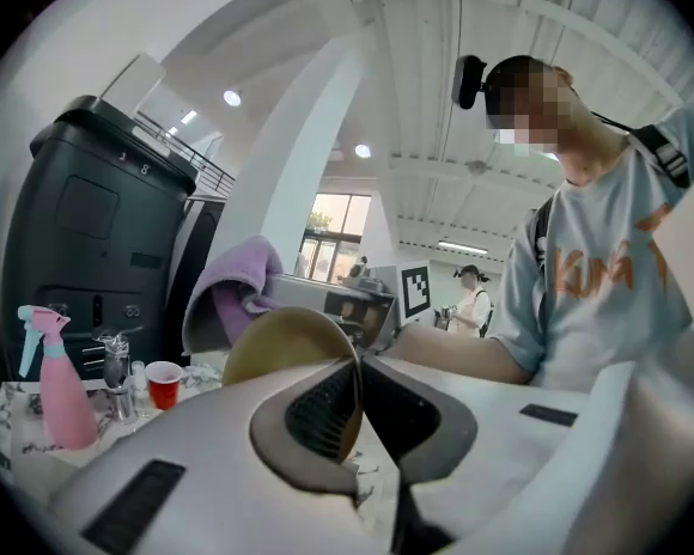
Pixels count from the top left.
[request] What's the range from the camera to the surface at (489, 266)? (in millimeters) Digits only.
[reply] 3821
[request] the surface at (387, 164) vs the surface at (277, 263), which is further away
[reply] surface at (387, 164)
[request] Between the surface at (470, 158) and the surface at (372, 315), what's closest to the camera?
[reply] surface at (372, 315)
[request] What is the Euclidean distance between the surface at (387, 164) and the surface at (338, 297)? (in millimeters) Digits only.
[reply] 2428
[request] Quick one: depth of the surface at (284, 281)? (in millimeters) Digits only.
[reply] 148
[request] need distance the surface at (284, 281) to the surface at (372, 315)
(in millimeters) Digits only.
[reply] 91
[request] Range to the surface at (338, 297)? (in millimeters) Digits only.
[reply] 161
